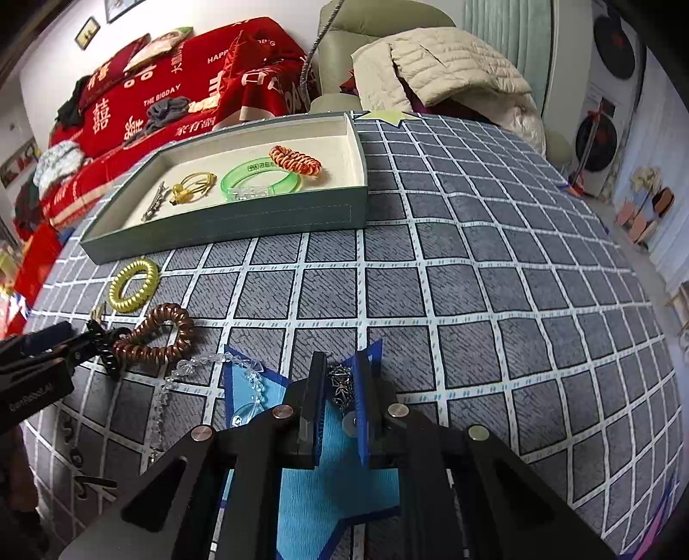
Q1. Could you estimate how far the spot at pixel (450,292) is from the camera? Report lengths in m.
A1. 0.152 m

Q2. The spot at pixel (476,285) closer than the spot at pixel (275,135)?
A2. yes

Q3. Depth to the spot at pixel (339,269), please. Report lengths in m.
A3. 0.169 m

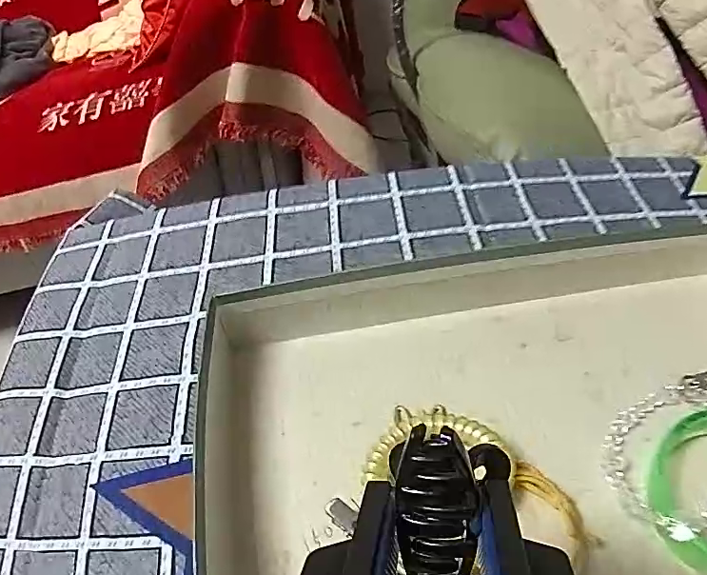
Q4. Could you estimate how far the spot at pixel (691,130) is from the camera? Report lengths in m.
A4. 0.533 m

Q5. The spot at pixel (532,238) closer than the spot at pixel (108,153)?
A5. yes

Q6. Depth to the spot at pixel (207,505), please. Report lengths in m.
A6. 0.192 m

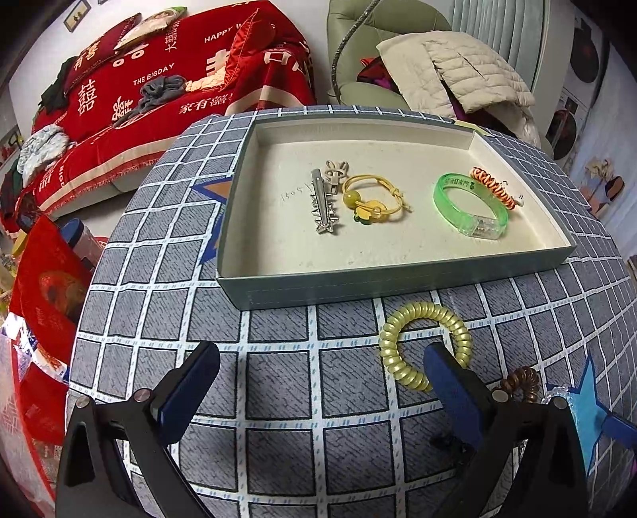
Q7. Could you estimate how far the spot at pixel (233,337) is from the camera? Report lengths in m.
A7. 0.131 m

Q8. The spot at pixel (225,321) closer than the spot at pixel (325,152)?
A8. yes

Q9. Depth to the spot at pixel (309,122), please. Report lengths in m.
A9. 0.237 m

